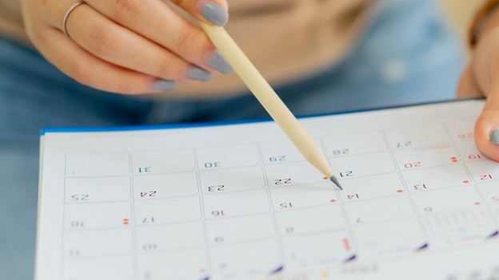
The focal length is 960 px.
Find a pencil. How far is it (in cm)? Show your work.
Pixel: (268, 98)
Edge pixels: (202, 21), (340, 187)
Size in the image = √((340 - 202)² + (187 - 21)²) = 216 px
Real size ≈ 10.2 cm
Distance from the camera = focal length · real size / size in the image = 960 · 10.2 / 216 = 45.3 cm
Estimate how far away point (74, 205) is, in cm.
42.8
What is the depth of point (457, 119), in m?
0.493
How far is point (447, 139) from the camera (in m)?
0.479
